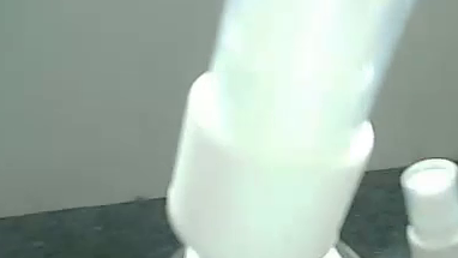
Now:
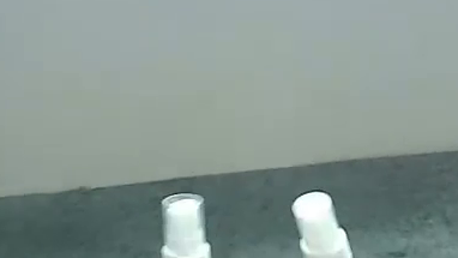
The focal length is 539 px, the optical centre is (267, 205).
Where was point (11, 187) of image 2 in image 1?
[70, 198]
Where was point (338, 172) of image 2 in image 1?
hidden
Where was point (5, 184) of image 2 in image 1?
[64, 194]
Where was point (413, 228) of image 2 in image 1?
out of view
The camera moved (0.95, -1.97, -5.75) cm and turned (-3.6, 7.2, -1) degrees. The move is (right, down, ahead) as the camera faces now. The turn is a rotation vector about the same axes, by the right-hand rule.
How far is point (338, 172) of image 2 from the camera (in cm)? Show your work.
Match in image 1: hidden, so can't triangulate
Depth by eye ≈ 52.8 cm
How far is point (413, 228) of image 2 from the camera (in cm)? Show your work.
Match in image 1: out of view, so can't triangulate
Depth by eye ≈ 46.6 cm
